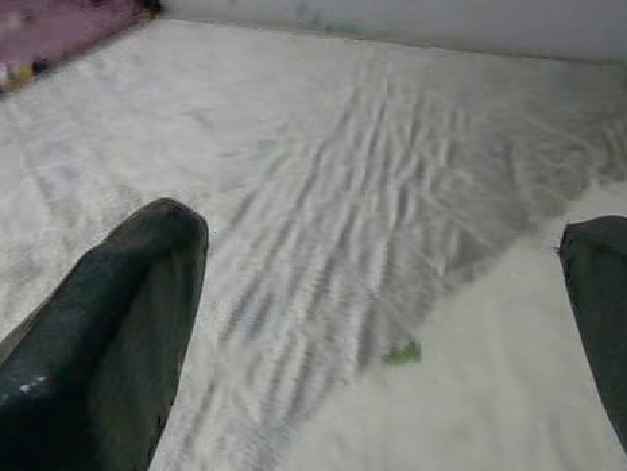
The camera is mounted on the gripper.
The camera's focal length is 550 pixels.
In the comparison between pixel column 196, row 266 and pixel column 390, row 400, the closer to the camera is pixel column 196, row 266.
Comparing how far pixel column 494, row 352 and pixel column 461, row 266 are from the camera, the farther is pixel column 461, row 266.
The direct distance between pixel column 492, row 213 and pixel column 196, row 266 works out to 72 centimetres.
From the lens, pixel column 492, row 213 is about 77 centimetres away.
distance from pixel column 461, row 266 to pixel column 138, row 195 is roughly 46 centimetres
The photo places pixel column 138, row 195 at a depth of 79 centimetres.
